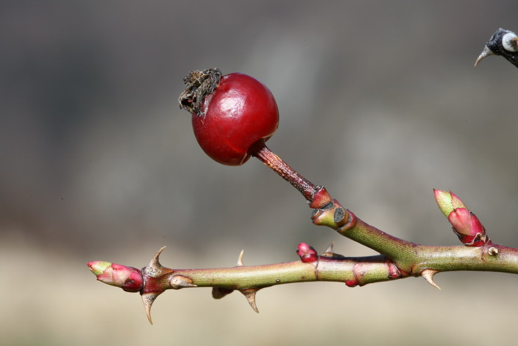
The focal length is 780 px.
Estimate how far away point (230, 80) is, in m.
0.11
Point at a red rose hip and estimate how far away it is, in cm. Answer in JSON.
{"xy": [239, 124], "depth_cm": 11.0}
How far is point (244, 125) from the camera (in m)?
0.11
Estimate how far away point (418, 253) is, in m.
0.12
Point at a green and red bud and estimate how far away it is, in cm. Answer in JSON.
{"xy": [461, 219], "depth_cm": 11.5}
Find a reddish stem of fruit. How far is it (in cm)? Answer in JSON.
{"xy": [283, 169], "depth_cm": 10.9}
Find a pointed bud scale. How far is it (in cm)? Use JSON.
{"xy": [117, 275], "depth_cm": 12.0}
